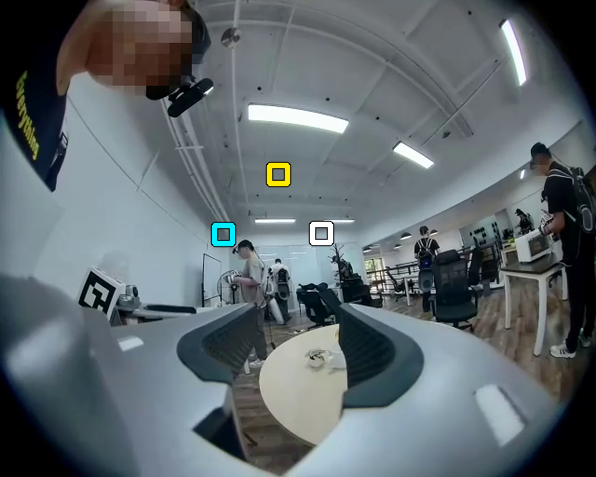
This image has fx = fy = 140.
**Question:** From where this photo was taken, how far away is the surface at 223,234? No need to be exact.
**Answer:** The surface at 223,234 lies at roughly 16 ft from the camera.

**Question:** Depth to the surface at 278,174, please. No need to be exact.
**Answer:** The depth of the surface at 278,174 is 11 ft.

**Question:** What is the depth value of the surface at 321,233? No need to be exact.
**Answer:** In this image, the depth of the surface at 321,233 is roughly 18 ft.

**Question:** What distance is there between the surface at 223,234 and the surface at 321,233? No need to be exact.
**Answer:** The segment joining the surface at 223,234 and the surface at 321,233 has a length of 12 ft.

